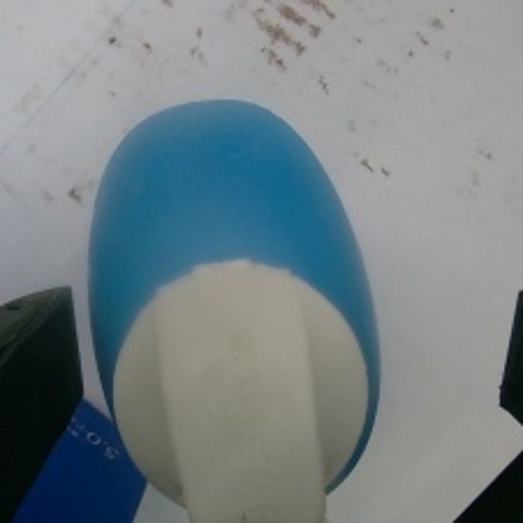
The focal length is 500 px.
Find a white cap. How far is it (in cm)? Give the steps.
Position in the image: (241, 366)
Endpoints: (188, 509), (293, 277)
Size in the image = √((293 − 188)² + (509 − 277)²) = 255 px
Physical size ≈ 3.0 cm
Distance = focal length × physical size ÷ size in the image = 500 × 3.0 ÷ 255 = 5.9 cm
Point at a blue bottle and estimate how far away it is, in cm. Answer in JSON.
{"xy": [232, 306], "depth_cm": 6.1}
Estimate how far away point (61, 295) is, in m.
0.10
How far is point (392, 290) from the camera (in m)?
0.25
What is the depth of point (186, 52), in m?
0.24
